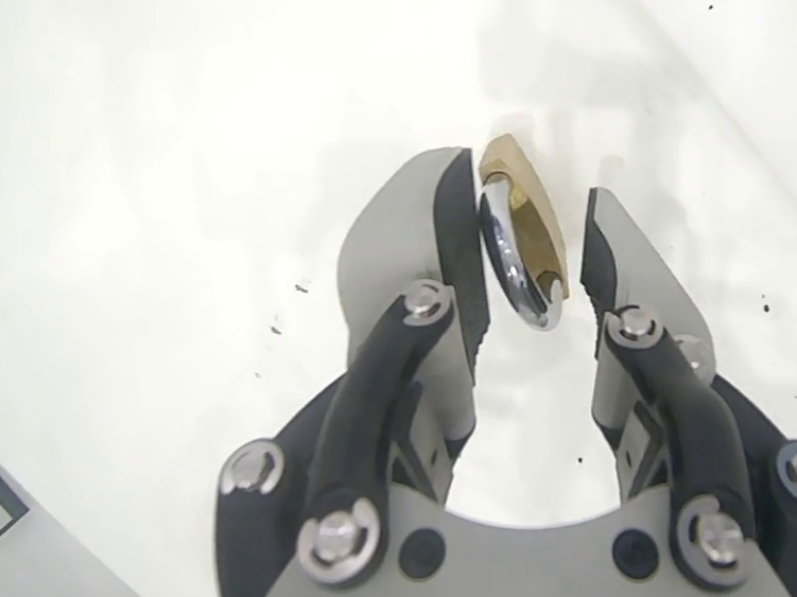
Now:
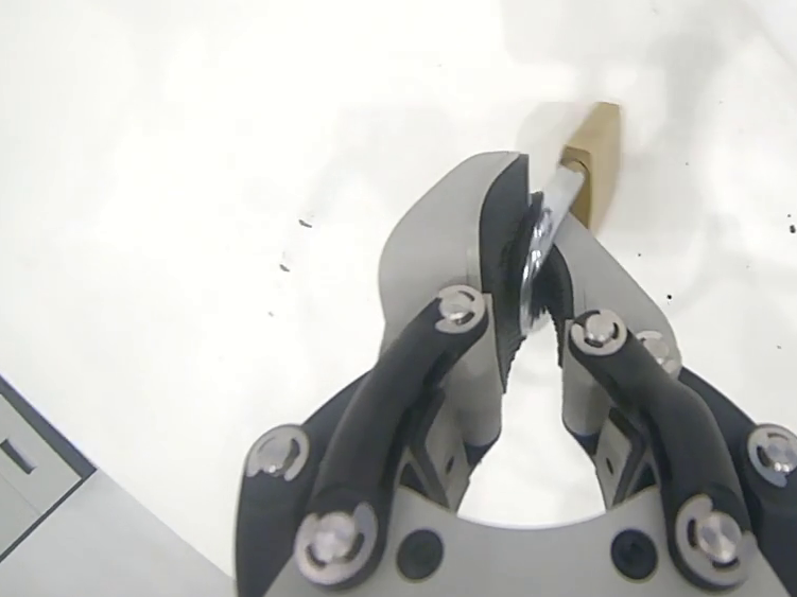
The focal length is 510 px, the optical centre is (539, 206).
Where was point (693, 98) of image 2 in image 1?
[680, 188]
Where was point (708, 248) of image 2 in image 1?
hidden
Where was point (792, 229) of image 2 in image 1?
[766, 308]
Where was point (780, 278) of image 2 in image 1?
[754, 351]
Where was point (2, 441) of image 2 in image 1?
out of view
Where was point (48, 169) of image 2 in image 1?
[39, 221]
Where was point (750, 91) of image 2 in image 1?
[731, 184]
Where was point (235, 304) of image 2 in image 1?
[222, 362]
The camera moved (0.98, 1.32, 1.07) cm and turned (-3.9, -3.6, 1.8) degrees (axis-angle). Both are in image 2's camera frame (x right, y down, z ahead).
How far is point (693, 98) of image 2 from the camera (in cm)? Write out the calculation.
In image 1: (680, 188)
Lens distortion: small
With the camera's turn undone = (680, 188) rotated by (3.9, 3.6, -1.8) degrees = (715, 147)
Shift in y = 147 − 98 = 49 px
Pixels from centre = 147 − 206 = -59 px
Depth = (focal length × move down − pixels from centre × move ahead) ÷ shift = (510 × 1.32 − (-59) × 1.07) ÷ 49 = (673.2 − (-63.13)) ÷ 49 = 736.33 ÷ 49 = 15.0 cm
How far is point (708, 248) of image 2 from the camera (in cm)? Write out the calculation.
In image 1: hidden, so can't triangulate
Estimated depth ≈ 16.7 cm
